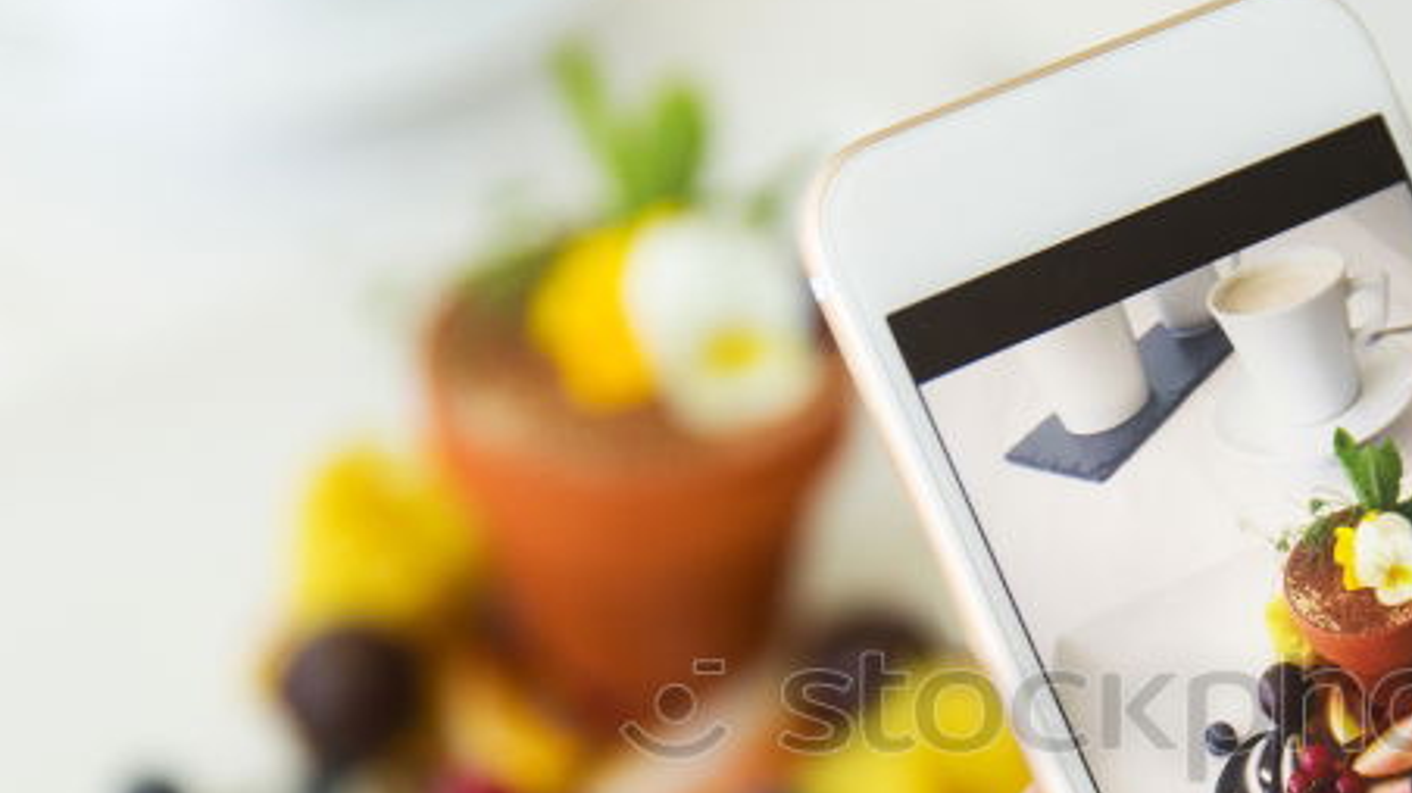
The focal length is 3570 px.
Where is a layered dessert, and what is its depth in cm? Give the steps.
Pixel: (638, 419)
Opposite edges: (632, 719), (638, 107)
Size in the image = √((638 − 632)² + (719 − 107)²) = 612 px
Physical size ≈ 8.5 cm
Distance = focal length × physical size ÷ size in the image = 3570 × 8.5 ÷ 612 = 49.6 cm
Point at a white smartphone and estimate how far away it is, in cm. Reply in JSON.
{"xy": [1304, 672], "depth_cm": 38.5}
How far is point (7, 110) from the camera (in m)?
0.598
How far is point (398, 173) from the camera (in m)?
0.615
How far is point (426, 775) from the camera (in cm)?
51.4
